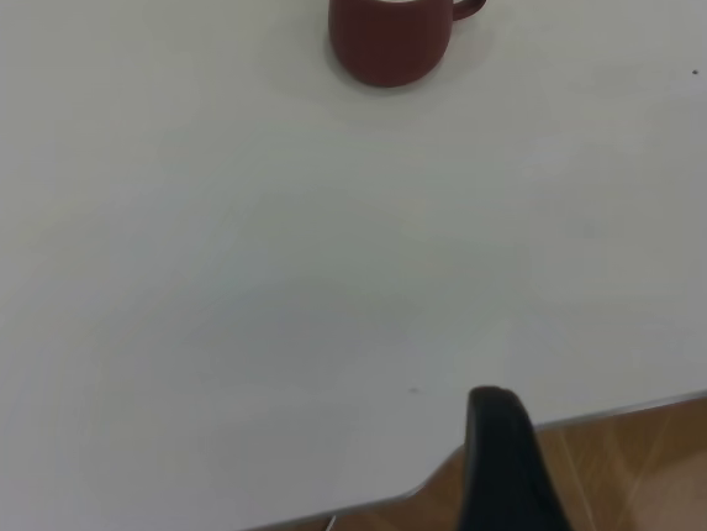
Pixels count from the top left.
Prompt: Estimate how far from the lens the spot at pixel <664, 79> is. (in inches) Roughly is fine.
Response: It's about 23 inches away.

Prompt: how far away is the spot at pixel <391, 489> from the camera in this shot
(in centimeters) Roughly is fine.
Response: 46 centimeters from the camera.

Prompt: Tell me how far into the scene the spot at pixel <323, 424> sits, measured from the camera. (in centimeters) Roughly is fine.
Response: The depth is 47 centimeters.

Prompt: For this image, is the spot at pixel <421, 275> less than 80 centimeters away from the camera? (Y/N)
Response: Y.

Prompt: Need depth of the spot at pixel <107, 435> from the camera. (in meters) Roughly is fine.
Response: Around 0.47 meters.

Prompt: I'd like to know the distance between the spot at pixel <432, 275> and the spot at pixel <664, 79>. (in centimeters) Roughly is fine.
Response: Somewhere around 25 centimeters.

